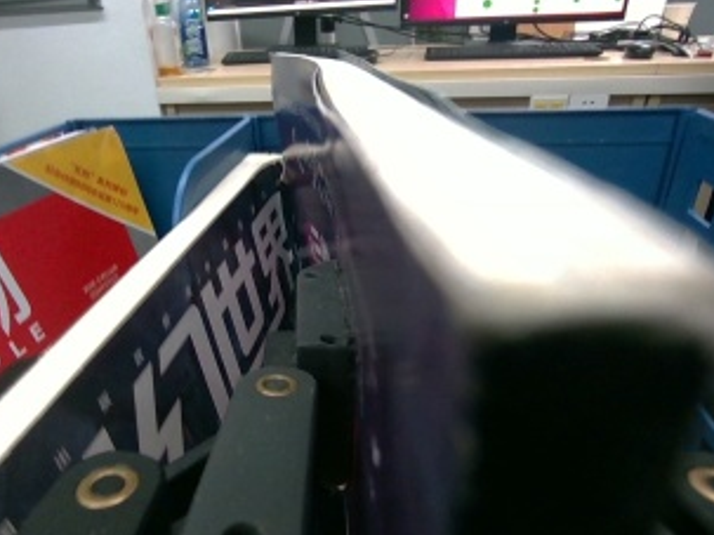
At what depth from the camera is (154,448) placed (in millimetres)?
101

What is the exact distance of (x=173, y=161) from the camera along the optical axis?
217 millimetres

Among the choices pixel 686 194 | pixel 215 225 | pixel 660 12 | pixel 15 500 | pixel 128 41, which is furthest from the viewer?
pixel 660 12

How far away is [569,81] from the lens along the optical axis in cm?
122.5

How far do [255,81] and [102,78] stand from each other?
408mm

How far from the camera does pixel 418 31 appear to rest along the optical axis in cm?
164.9

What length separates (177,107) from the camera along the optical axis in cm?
132.1

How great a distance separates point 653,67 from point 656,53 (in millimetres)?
122

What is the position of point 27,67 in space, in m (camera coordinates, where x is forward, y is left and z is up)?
(1.276, 0.872, 0.531)

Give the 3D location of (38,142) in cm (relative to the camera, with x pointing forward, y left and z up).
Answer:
(18.8, 12.4, 4.9)

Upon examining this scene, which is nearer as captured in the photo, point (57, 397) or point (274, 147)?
point (57, 397)

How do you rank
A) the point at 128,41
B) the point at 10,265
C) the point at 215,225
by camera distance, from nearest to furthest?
the point at 215,225 → the point at 10,265 → the point at 128,41

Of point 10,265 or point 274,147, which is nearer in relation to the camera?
point 10,265

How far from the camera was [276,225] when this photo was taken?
19.2 centimetres

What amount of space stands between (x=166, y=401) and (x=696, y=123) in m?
0.196

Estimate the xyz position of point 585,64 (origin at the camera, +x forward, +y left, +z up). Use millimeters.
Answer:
(1264, -539, 481)

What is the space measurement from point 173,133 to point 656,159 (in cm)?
19.3

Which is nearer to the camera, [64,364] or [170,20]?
[64,364]

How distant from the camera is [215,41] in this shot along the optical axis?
5.054 feet

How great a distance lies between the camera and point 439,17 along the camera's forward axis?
1519mm

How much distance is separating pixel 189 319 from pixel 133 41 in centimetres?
136.3

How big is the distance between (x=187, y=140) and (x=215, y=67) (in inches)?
53.39

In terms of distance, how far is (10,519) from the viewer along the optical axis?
0.067 m
